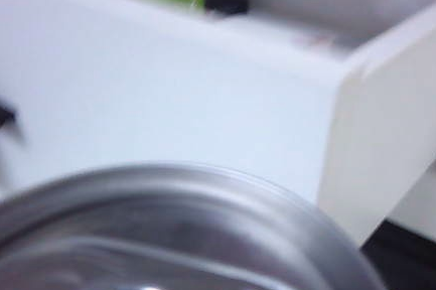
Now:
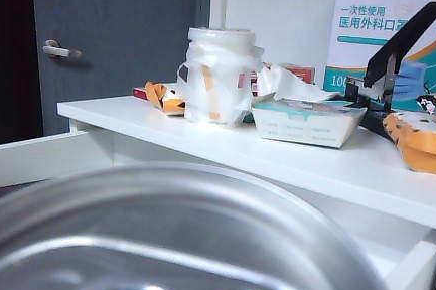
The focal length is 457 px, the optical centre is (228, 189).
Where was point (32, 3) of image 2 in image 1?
out of view
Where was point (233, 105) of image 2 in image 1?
out of view
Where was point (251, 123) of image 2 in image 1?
out of view
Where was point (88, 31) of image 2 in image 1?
out of view
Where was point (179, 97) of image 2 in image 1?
out of view
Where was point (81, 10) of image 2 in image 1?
out of view
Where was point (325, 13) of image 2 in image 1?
out of view
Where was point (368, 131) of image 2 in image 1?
out of view
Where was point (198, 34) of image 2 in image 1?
out of view
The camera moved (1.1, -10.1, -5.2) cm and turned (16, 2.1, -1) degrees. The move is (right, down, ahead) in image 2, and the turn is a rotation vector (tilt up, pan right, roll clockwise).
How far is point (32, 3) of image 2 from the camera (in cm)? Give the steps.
In image 1: out of view, so can't triangulate
Estimated depth ≈ 152.1 cm
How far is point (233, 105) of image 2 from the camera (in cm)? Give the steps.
In image 1: out of view, so can't triangulate
Estimated depth ≈ 62.5 cm
